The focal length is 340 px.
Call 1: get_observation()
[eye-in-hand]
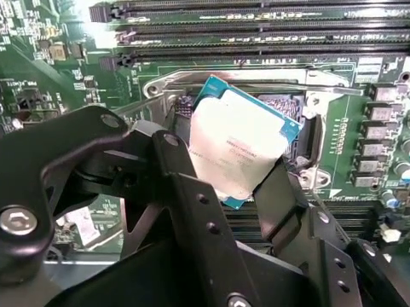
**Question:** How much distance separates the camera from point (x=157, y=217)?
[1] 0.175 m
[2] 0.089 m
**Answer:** 2

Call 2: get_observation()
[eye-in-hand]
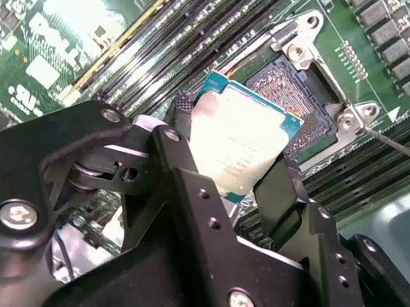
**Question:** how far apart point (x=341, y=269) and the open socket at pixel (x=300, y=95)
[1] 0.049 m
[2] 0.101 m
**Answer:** 2

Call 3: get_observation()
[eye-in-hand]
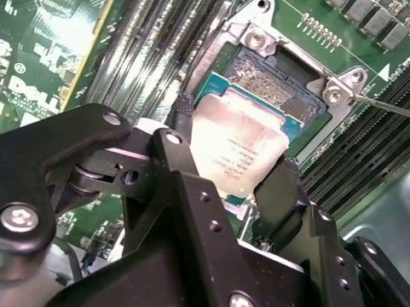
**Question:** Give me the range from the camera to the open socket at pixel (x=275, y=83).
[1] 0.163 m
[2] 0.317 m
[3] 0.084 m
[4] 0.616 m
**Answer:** 1

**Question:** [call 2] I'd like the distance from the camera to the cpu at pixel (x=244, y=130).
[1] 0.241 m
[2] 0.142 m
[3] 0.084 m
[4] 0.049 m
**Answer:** 2

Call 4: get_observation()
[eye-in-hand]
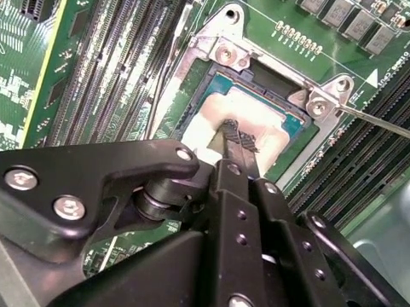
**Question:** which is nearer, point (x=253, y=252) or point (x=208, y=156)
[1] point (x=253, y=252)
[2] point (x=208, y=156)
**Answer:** 1

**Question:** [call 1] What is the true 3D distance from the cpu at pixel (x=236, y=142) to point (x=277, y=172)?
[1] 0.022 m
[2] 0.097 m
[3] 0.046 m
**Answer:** 1

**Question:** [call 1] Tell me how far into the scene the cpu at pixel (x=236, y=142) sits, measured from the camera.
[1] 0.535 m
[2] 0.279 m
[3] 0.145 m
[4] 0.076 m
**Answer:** 3

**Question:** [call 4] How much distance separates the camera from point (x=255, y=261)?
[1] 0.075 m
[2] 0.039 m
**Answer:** 1

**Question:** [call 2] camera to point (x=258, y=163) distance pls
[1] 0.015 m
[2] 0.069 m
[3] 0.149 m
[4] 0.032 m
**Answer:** 3

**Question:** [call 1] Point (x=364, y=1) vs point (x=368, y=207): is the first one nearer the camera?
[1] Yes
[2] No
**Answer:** 1

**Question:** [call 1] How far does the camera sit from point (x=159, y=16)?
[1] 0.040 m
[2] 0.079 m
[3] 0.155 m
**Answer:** 3

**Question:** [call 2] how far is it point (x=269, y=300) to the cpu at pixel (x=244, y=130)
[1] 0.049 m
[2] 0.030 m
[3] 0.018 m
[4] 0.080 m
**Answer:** 4

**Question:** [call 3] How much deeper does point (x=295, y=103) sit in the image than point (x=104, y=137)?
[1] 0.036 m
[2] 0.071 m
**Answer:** 2

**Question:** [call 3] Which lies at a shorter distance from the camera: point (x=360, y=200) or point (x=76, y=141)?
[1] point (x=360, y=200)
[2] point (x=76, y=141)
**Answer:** 2

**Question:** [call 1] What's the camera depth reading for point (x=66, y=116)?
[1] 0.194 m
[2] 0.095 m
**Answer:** 2

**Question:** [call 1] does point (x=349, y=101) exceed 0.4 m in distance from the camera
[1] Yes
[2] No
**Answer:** 2

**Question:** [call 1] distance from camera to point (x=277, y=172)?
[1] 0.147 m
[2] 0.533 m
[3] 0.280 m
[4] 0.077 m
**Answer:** 1

